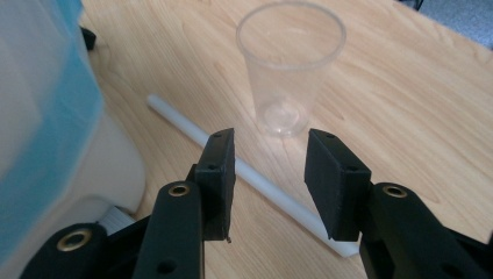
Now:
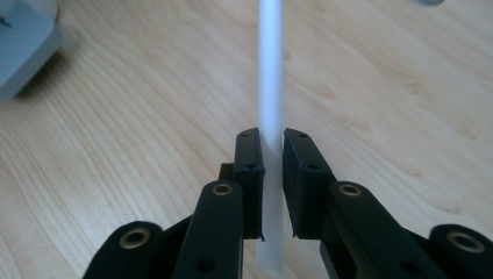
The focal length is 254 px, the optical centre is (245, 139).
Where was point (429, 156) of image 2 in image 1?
out of view
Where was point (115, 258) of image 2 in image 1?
on the gripper
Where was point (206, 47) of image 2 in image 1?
[297, 247]
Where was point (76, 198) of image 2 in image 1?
out of view
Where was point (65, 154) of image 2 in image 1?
out of view
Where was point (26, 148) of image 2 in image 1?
out of view
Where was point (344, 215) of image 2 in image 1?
on the gripper
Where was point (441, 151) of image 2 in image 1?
out of view
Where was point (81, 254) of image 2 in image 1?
out of view
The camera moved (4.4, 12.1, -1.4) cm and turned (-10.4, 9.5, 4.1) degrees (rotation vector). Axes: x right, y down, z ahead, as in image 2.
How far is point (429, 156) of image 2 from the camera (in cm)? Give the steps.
Same point in image 1: out of view, so can't triangulate
Estimated depth ≈ 18.9 cm
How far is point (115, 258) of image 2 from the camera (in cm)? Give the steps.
Same point in image 1: it moves with the camera, so can't triangulate
Estimated depth ≈ 5.2 cm
